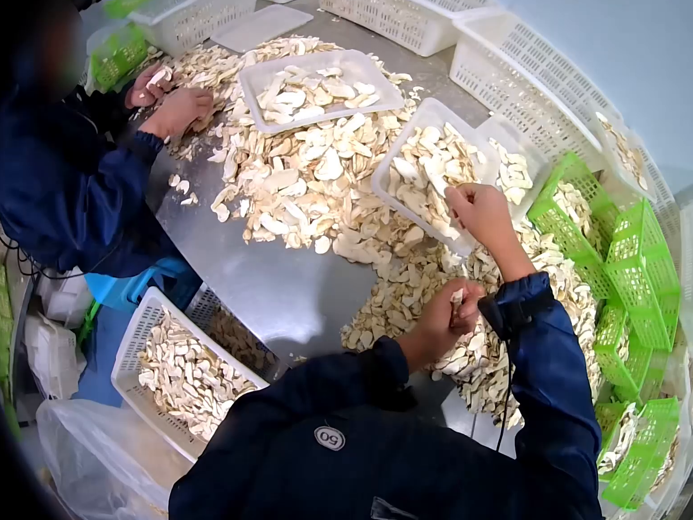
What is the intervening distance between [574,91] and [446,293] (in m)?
0.87

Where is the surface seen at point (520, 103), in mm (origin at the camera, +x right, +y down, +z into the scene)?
(403, -384, 483)

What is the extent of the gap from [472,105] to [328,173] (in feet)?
1.51

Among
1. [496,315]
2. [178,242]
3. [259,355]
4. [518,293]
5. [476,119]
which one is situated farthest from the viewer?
[259,355]

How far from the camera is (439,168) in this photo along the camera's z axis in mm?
385

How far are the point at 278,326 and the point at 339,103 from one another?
0.38 metres

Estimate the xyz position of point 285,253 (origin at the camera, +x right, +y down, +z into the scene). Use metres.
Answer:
(-0.100, -0.010, 0.445)

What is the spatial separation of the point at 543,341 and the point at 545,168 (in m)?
0.53

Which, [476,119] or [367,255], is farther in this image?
[476,119]

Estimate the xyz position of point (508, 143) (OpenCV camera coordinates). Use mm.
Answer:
(385, -290, 543)

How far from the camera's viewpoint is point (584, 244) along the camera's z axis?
0.40 metres

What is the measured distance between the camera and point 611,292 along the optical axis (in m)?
0.42

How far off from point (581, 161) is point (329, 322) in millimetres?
668

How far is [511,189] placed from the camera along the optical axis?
50.4 centimetres

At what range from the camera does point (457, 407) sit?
40.7 cm

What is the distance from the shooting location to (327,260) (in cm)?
44.9

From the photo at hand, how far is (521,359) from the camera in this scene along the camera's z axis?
27.2 centimetres

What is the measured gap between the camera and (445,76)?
600 millimetres

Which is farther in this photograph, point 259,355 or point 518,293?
point 259,355

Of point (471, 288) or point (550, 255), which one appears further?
point (550, 255)

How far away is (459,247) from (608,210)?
0.49 metres

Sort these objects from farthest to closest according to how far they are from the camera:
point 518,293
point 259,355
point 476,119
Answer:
point 259,355, point 476,119, point 518,293

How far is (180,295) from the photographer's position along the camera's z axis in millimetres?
1002
